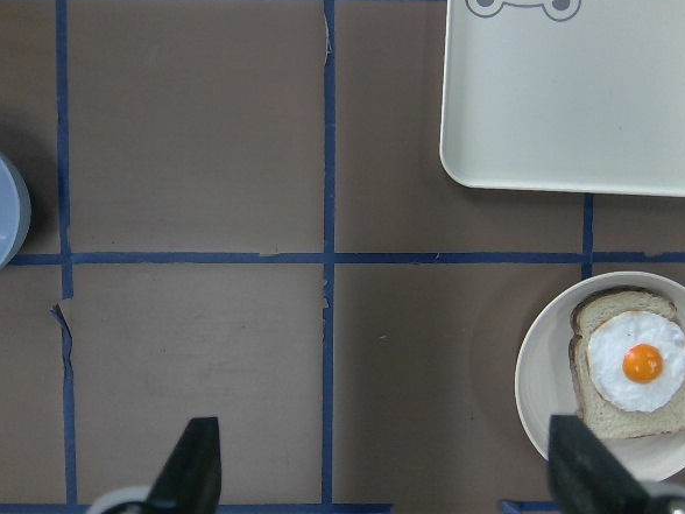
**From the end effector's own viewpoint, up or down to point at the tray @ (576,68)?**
up

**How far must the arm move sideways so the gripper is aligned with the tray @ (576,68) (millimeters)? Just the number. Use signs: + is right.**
201

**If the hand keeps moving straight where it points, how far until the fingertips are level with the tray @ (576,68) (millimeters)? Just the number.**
352

